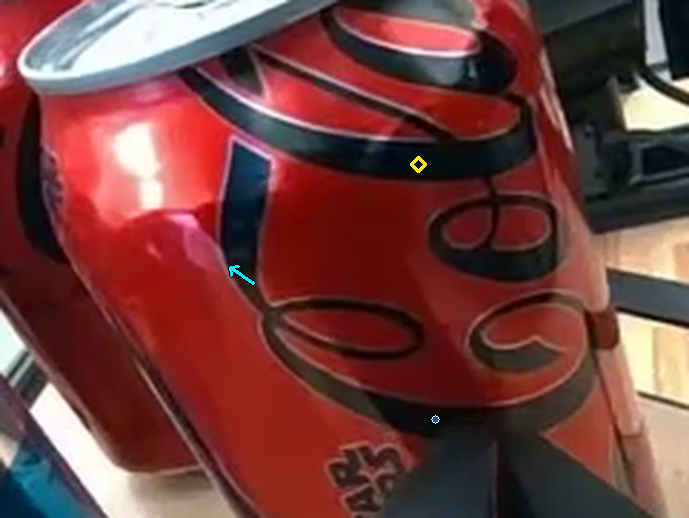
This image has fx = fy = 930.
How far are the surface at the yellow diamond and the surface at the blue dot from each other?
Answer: 2.9 cm.
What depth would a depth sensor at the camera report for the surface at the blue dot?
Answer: 10.3 cm.
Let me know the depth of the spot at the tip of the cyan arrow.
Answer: 9.8 cm.
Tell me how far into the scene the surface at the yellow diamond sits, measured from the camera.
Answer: 9.5 cm.
